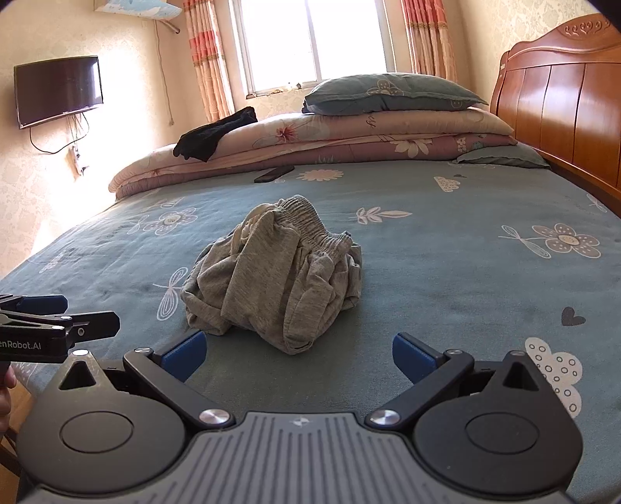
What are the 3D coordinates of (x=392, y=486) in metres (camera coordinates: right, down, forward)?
(0.016, 0.038, 0.038)

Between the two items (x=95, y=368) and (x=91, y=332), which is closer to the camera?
(x=95, y=368)

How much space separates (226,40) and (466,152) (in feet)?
8.29

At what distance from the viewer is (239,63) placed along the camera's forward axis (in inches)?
87.89

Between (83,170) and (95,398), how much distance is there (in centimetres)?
213.8

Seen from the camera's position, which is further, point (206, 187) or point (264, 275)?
point (206, 187)

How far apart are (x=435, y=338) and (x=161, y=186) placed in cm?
136.0

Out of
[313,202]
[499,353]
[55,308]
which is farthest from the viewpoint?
[313,202]

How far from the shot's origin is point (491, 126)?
0.83 metres

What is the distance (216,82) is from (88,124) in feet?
4.19

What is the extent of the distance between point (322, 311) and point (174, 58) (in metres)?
3.13

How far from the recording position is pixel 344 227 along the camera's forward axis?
53.5cm

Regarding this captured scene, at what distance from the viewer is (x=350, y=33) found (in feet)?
6.41

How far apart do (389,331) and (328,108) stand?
0.88 metres

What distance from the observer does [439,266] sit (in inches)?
14.99

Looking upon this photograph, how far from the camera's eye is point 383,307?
33.2cm

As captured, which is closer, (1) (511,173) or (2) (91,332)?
(2) (91,332)

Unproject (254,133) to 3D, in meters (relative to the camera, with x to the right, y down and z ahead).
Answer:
(-0.188, -0.528, 1.053)

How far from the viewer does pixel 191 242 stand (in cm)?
58.1

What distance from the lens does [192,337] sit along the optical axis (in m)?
0.12

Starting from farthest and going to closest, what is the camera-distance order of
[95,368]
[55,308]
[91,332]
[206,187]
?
[206,187] > [55,308] > [91,332] > [95,368]

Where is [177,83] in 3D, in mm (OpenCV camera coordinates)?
(-1235, -1827, 2261)

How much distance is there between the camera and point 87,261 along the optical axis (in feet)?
2.03
